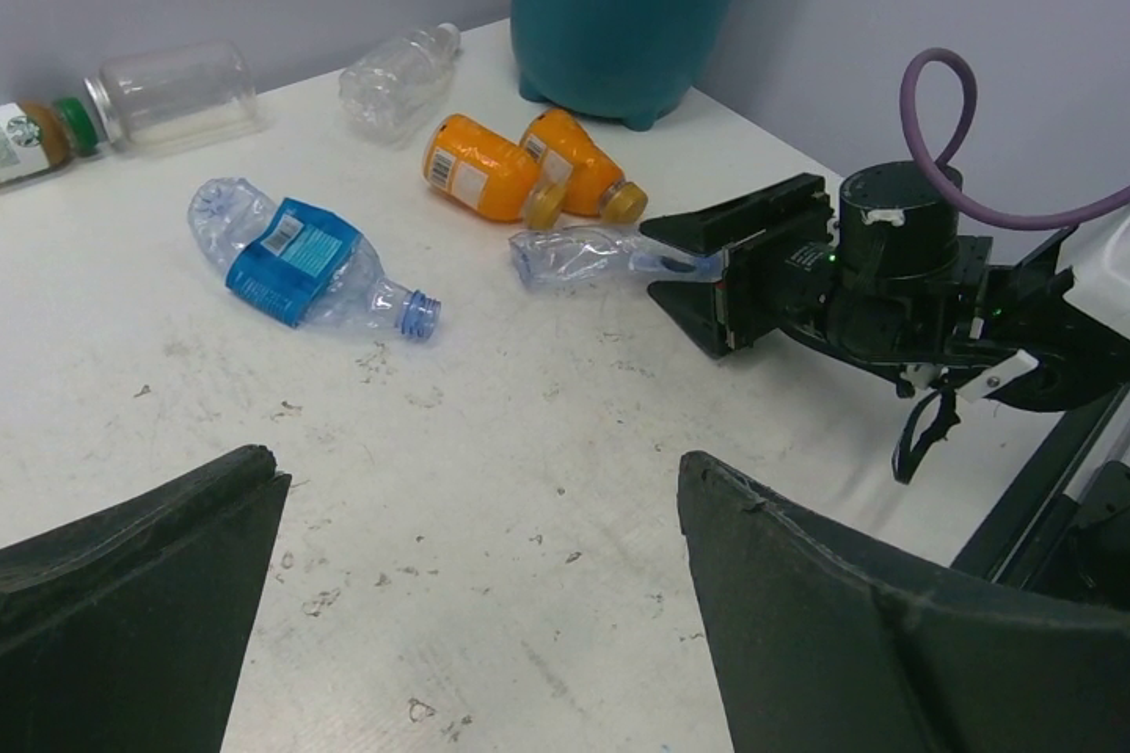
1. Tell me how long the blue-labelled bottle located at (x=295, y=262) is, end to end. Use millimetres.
208
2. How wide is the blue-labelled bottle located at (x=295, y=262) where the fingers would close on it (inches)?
3.5
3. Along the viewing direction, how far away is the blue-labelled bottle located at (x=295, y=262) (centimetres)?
49.7
